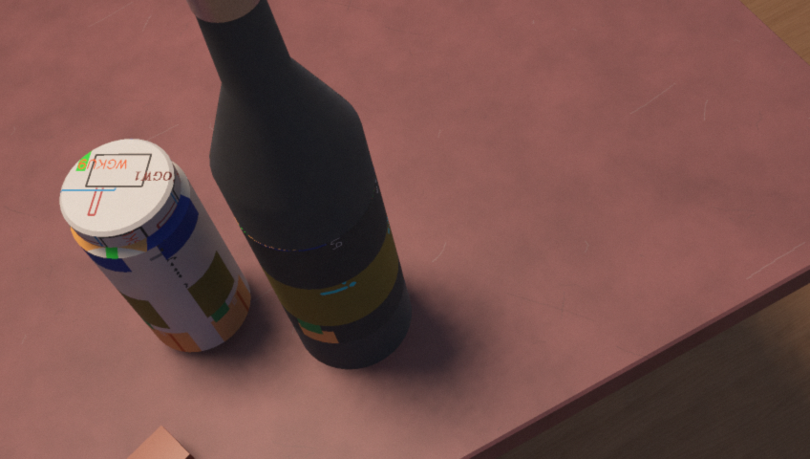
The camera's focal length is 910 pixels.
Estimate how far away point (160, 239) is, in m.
0.490
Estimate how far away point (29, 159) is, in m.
0.705
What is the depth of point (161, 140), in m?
0.698
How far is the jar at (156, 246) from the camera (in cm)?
50.5
